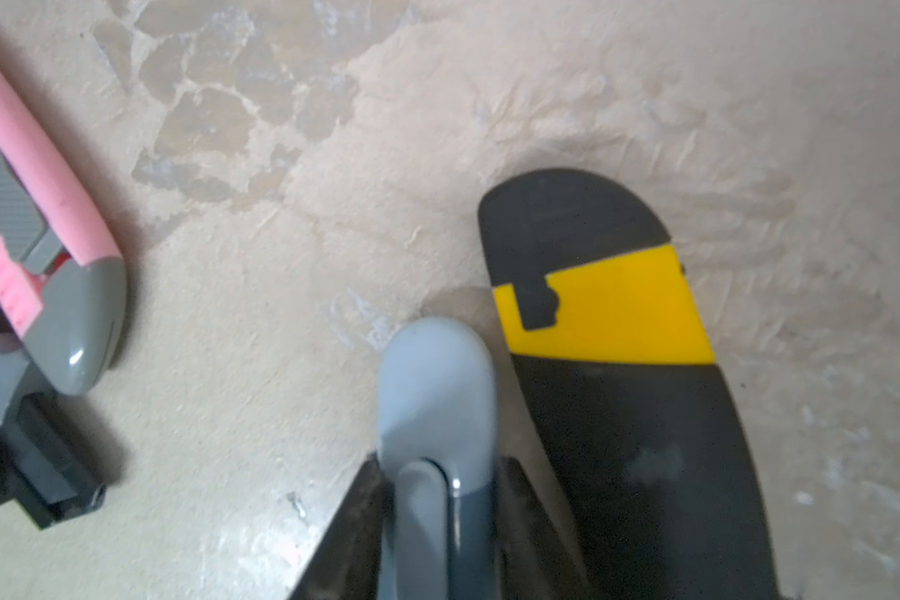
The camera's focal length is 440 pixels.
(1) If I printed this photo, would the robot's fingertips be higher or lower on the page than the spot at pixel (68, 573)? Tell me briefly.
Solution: In the photo, the robot's fingertips appear higher than the spot at pixel (68, 573).
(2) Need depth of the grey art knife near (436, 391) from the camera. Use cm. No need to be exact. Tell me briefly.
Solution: The grey art knife near (436, 391) lies at roughly 9 cm from the camera.
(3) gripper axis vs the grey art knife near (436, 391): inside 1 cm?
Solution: No
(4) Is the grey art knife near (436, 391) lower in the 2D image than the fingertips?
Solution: No.
